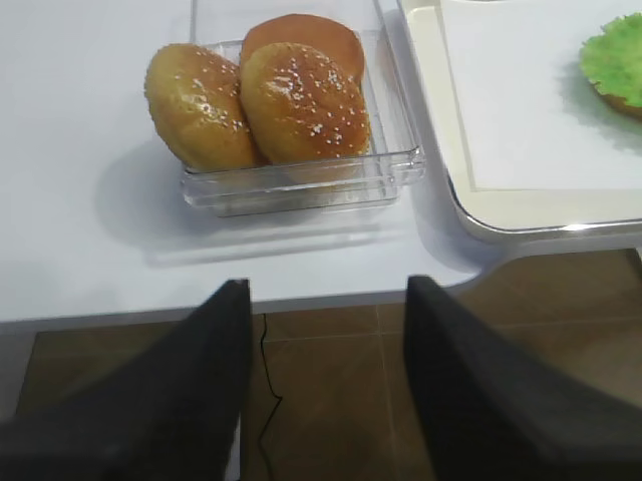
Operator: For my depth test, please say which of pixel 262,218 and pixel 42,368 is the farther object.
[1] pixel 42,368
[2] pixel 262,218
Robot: 1
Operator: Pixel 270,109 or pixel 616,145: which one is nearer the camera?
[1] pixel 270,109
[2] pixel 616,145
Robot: 1
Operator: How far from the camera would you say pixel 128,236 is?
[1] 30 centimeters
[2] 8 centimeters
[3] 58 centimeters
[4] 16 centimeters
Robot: 1
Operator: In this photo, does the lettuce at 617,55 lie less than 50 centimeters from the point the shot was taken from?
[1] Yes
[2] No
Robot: 1
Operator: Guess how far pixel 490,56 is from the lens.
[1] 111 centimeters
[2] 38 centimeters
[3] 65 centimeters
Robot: 2
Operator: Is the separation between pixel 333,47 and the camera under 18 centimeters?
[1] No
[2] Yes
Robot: 1
